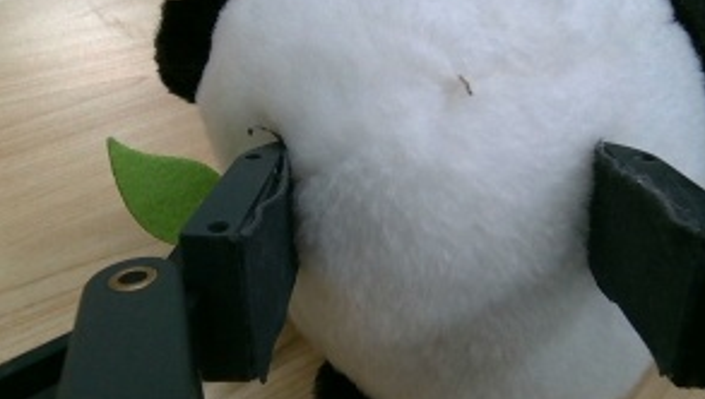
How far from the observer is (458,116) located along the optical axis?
0.318 feet

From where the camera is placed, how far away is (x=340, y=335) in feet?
0.337

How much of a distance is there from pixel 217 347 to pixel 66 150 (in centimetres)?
13.8

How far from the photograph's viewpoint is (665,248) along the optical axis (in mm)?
66

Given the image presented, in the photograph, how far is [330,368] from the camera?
152mm

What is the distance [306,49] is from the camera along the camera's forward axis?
10.2 cm

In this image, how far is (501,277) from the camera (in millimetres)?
88

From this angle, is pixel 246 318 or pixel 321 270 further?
pixel 321 270

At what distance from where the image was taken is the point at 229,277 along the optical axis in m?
0.072

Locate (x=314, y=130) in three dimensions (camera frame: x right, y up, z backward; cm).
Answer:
(-0.7, 1.2, -9.2)

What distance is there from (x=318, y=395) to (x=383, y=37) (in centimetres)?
10.1

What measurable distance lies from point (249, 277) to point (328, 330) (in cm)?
3.4

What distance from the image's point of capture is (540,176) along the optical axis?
0.083 meters

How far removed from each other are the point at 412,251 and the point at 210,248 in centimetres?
4.1

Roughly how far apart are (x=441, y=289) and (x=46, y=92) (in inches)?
6.73

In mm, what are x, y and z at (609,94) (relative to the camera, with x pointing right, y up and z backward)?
(48, 20, -94)

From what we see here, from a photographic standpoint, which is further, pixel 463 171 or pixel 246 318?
pixel 463 171

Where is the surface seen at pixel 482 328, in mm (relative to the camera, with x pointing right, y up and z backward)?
(26, -25, -103)

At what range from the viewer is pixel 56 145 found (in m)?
0.184

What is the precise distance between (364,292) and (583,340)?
4.0 centimetres
